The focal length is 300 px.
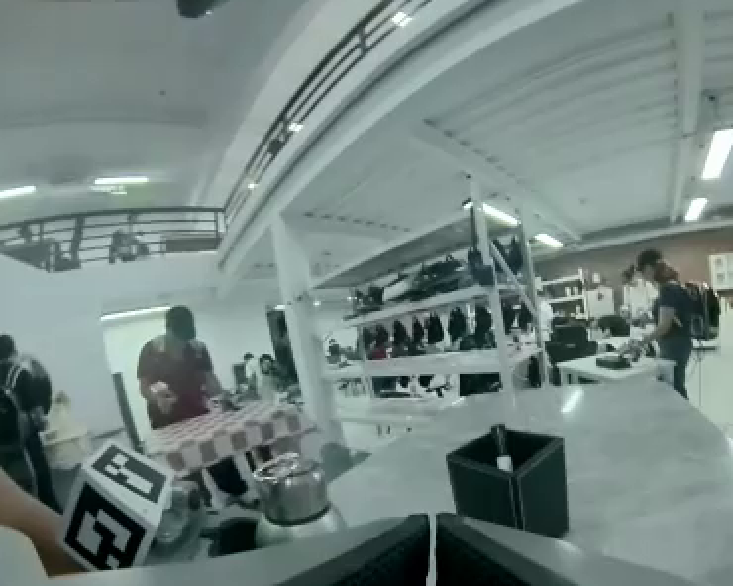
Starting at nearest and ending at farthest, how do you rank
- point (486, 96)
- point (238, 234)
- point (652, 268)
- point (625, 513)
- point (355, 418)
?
1. point (625, 513)
2. point (652, 268)
3. point (486, 96)
4. point (355, 418)
5. point (238, 234)

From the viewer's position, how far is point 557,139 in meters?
2.50

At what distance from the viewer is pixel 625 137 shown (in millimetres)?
2268

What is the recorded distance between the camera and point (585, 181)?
127.89 inches

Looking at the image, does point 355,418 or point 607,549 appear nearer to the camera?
point 607,549

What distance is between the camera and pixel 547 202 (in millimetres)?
3963

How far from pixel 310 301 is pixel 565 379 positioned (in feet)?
8.35

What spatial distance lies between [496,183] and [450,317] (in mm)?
1687

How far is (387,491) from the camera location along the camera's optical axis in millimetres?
428

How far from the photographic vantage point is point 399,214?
4.27 metres

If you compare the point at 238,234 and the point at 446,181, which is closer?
the point at 446,181

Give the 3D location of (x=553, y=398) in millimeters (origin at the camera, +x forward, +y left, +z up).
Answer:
(692, -520, -282)

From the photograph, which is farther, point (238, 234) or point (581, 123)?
point (238, 234)

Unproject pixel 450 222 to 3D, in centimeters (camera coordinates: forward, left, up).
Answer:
(165.8, -45.4, 40.5)

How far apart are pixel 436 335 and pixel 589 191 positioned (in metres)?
3.21

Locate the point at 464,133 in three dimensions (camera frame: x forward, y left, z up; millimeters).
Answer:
(2532, -795, 1448)

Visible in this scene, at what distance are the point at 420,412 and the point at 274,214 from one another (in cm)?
243.6

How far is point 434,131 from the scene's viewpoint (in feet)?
7.89

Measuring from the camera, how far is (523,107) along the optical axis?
7.018 feet

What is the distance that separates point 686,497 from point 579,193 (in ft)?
15.05

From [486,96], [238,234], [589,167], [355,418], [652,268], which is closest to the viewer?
[652,268]

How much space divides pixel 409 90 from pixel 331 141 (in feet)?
2.62

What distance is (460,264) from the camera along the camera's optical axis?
194.5 centimetres
